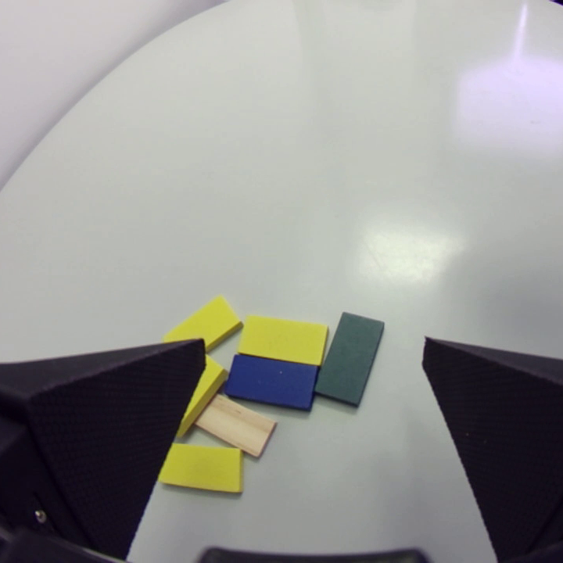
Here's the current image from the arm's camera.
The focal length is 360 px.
Q1. Find the depth of the blue brick near [273, 381]. (Unit: centimetres) Leave out the unit.
A1. 15.6

Q2. Where along the depth axis is the green brick near [346, 368], counting from the camera (centimetres)? Leave out the unit.
A2. 15.5

Q3. Find the real distance, not the image one, between the green brick near [346, 368] and the blue brick near [273, 381]. (Unit: centimetres) Leave out the unit.
A3. 3.4

Q4. To grasp the green brick near [346, 368], what opening width is needed (centimetres)? Leave out the unit.
A4. 2.1

